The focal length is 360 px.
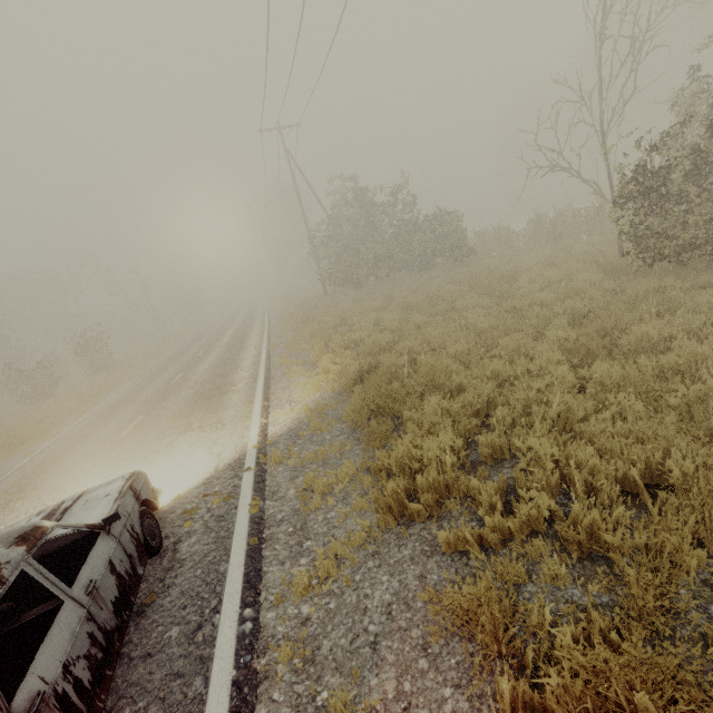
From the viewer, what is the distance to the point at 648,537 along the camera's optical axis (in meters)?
2.90

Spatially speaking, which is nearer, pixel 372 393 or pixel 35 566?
pixel 35 566

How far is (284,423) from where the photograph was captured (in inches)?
286

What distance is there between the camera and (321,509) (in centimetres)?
444

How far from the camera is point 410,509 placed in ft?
12.4

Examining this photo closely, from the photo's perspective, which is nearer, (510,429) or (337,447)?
(510,429)

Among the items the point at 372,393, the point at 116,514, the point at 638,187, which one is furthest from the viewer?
the point at 638,187

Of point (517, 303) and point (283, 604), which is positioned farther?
point (517, 303)

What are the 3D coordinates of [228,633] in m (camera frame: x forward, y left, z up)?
(3.06, 1.10, -2.38)

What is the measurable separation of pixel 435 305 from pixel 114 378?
19.7 meters

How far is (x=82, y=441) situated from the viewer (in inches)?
395

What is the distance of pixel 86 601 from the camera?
266 centimetres

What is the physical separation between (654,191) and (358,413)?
290 inches

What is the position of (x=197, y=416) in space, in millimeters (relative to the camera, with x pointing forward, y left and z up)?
(8906, 3966, -1489)

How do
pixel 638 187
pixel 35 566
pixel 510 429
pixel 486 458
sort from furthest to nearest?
pixel 638 187
pixel 510 429
pixel 486 458
pixel 35 566

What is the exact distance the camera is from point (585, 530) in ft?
9.39

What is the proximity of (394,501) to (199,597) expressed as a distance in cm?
214

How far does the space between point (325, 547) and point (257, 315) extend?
28.5m

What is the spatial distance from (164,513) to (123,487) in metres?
1.30

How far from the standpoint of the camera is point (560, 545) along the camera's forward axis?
3.03 meters

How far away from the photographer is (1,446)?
13.7m
